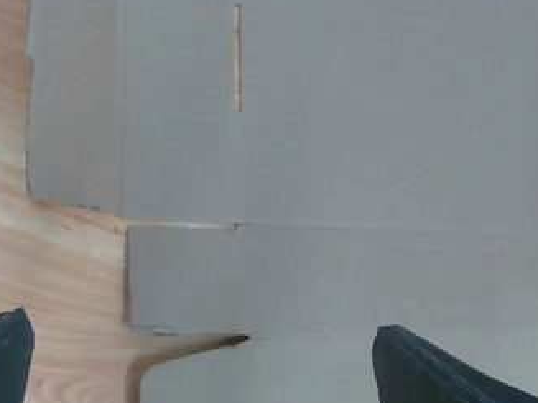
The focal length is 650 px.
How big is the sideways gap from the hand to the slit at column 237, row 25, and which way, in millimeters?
right by 15 mm
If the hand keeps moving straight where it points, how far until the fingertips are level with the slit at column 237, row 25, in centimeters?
23.8 cm
